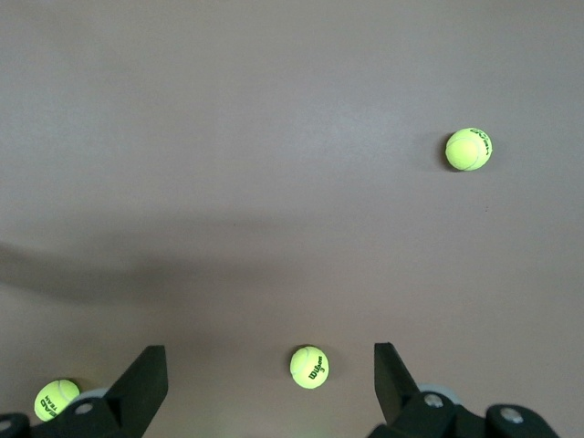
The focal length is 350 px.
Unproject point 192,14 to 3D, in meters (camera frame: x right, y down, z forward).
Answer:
(-0.165, -0.333, 0.564)

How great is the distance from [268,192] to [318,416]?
43.4cm

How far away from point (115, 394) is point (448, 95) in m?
0.616

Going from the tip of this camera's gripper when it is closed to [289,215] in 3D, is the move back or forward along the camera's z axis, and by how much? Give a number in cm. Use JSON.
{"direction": "forward", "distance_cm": 44.6}

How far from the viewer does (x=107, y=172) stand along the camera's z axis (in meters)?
0.604

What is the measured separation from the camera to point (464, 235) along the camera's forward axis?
2.001 feet

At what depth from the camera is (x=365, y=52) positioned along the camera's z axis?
0.568m

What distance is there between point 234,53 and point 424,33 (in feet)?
1.014

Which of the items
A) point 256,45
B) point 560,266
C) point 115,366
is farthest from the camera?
point 115,366

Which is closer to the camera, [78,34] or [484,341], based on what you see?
[78,34]

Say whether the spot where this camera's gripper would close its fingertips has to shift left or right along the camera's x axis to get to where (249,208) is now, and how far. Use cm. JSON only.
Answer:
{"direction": "left", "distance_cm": 6.6}

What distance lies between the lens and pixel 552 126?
58.0 centimetres

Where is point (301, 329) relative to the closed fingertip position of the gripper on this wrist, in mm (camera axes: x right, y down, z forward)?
(24, 139, 477)

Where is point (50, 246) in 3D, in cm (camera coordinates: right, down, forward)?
(-43.5, 4.7, 62.5)

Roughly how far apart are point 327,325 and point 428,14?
0.548 metres

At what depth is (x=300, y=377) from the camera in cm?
59.5

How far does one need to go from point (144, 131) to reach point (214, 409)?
0.525 m

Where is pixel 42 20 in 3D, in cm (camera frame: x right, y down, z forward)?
(-40.9, -32.5, 56.9)

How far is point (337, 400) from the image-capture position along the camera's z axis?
0.661 metres

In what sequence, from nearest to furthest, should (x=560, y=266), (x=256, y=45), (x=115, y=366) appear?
(x=256, y=45), (x=560, y=266), (x=115, y=366)

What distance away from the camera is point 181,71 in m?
0.578

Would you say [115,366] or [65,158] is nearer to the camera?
[65,158]

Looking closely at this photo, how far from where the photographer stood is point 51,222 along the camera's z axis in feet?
2.029

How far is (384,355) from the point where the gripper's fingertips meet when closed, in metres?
0.053

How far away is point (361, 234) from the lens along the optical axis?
24.12 inches

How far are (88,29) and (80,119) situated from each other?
0.144 meters

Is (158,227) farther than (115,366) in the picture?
No
